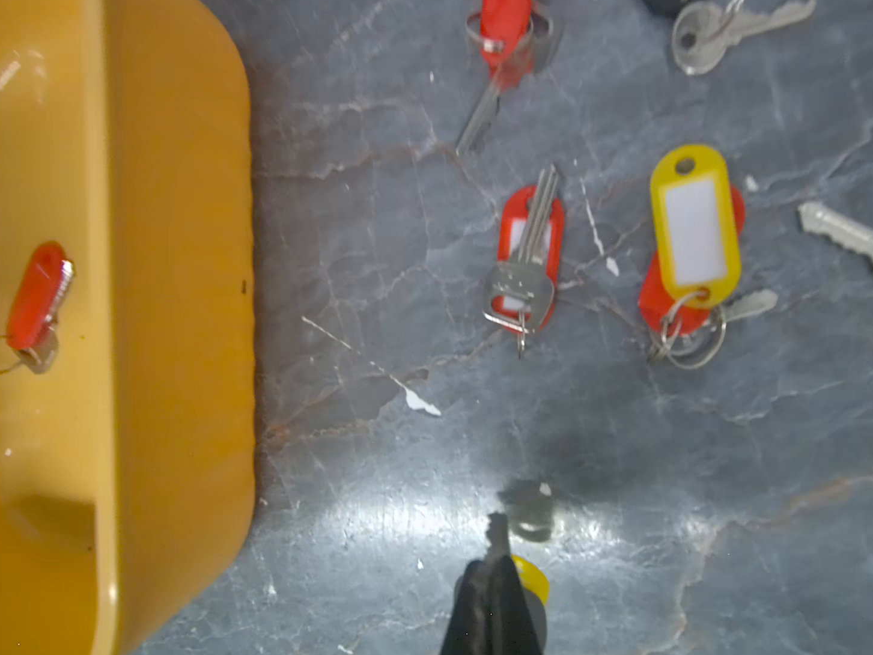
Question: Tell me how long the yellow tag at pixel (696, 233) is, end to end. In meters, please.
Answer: Around 0.050 meters, longest side.

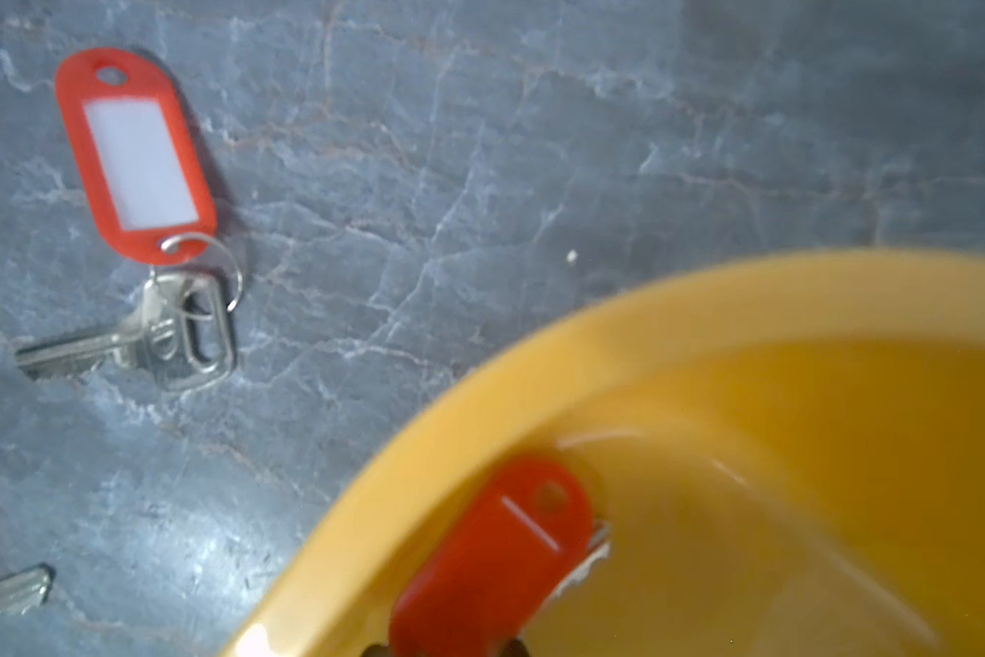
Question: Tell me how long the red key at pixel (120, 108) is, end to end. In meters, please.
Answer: Around 0.049 meters, longest side.

